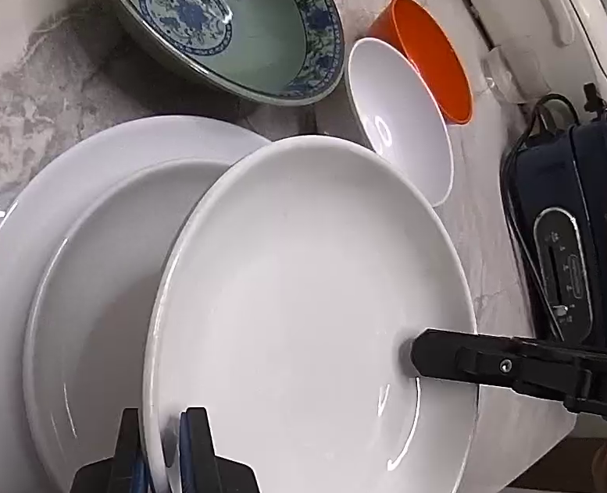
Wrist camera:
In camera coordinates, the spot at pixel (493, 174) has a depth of 0.535 meters.
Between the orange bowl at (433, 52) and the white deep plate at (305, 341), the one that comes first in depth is the white deep plate.
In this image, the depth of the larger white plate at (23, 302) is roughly 0.145 meters.
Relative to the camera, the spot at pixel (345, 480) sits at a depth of 0.166 meters.
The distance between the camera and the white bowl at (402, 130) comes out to 0.345 meters.
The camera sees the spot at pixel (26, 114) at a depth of 0.179 meters.
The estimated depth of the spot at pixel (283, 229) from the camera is 0.160 meters.
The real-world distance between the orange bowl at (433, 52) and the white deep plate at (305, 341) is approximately 0.341 meters.
